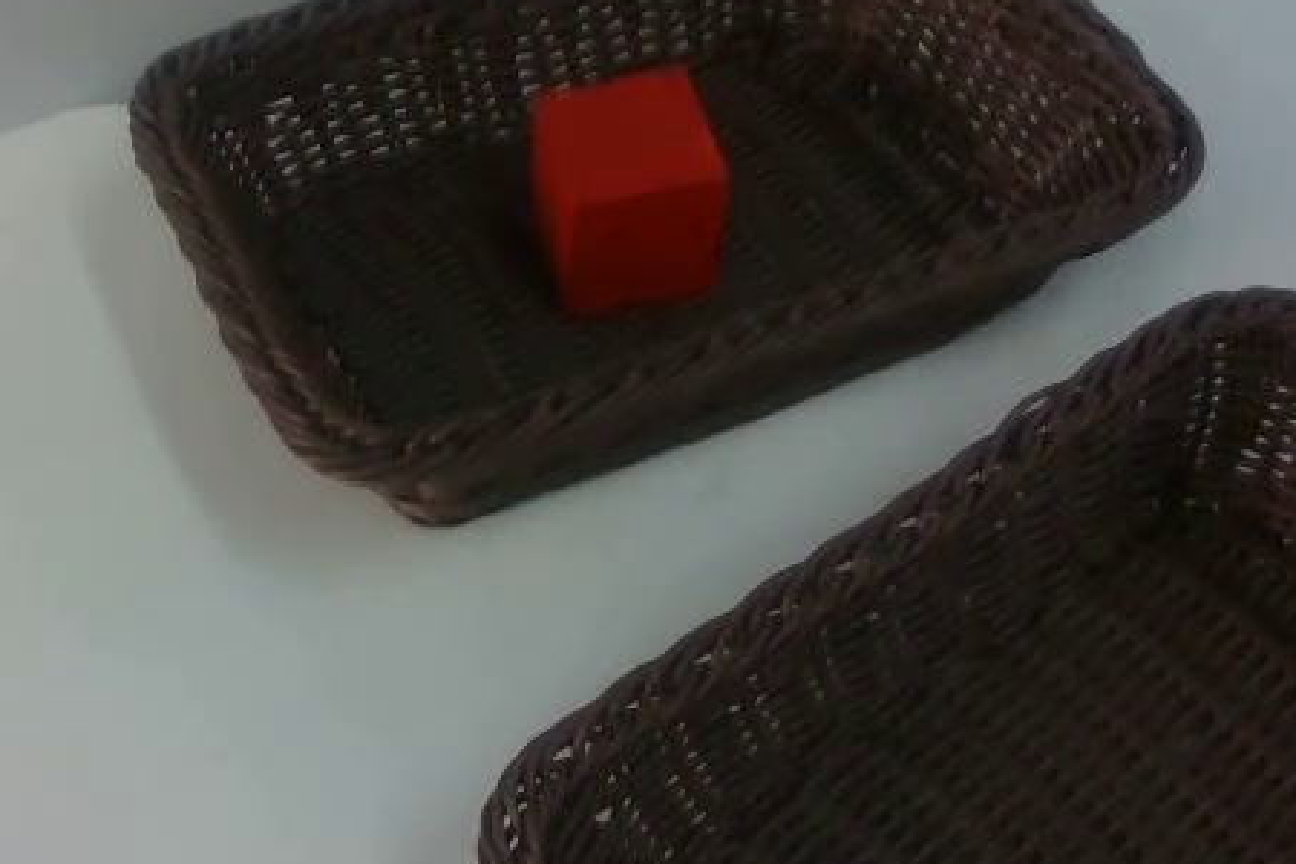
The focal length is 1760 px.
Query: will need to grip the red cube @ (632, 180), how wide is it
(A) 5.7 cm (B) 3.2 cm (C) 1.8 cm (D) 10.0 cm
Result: (A)
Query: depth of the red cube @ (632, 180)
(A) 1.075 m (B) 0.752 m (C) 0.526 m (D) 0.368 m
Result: (C)
